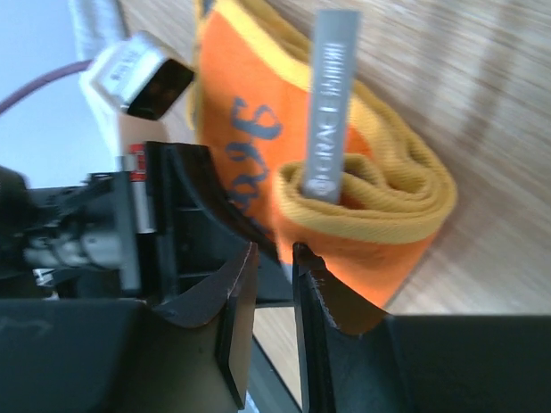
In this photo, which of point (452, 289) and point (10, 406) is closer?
point (10, 406)

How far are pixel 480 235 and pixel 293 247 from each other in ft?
0.223

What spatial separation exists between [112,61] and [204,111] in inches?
2.31

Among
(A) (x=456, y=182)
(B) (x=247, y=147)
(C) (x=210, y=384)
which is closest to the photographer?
(C) (x=210, y=384)

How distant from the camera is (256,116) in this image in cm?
19.4

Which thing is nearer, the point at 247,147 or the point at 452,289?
the point at 452,289

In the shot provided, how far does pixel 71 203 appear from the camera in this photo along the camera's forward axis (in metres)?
0.210

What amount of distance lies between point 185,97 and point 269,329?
0.223 m

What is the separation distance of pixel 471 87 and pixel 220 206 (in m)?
0.145

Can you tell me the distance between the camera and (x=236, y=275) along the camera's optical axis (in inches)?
4.09

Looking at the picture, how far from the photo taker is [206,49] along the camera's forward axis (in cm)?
19.7

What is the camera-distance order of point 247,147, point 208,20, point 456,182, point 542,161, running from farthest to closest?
point 247,147, point 208,20, point 456,182, point 542,161

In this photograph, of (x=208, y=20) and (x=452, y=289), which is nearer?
(x=452, y=289)

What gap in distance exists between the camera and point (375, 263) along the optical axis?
131mm

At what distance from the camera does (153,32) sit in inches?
13.19

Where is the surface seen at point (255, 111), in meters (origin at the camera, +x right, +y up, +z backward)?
(-0.011, 0.052, -0.193)

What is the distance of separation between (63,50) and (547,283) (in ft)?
1.991

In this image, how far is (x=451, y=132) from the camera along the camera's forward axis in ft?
0.396

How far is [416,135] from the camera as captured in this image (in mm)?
132

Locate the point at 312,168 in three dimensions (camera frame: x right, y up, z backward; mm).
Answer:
(13, 13, -118)

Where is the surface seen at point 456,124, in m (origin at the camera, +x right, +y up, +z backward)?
(0.062, 0.028, -0.118)

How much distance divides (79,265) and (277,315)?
15.4 cm

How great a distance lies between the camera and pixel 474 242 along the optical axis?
4.93 inches
